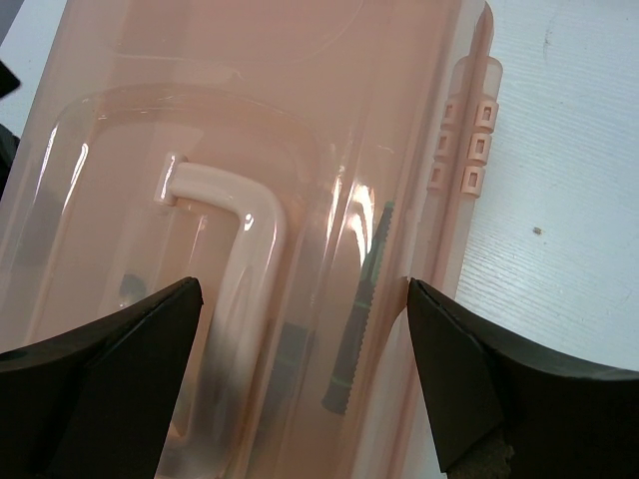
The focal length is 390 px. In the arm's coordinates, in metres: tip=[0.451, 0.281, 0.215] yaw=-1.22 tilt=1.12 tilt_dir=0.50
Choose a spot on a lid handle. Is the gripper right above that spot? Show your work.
Lid handle: at (245, 248)
Spot straight below the gripper: (305, 289)
Gap right in the image ≈ -0.017 m
Gap up in the image ≈ 0.013 m
Image right, in the arm's axes = (cos(yaw), sin(yaw)) = (cos(-1.22), sin(-1.22)) = (0.344, -0.939)
Image up, in the arm's axes = (-sin(yaw), cos(yaw)) = (0.939, 0.344)
Move = gap right × image right + gap up × image up = -0.017 × (0.344, -0.939) + 0.013 × (0.939, 0.344) = (0.006, 0.020) m
Target = tip + move = (0.451, 0.281) + (0.006, 0.020) = (0.457, 0.301) m
Length of the move = √(0.006² + 0.020²) = 0.021 m
Lined up (within 0.02 m)? 0.021 ≥ 0.02, so no
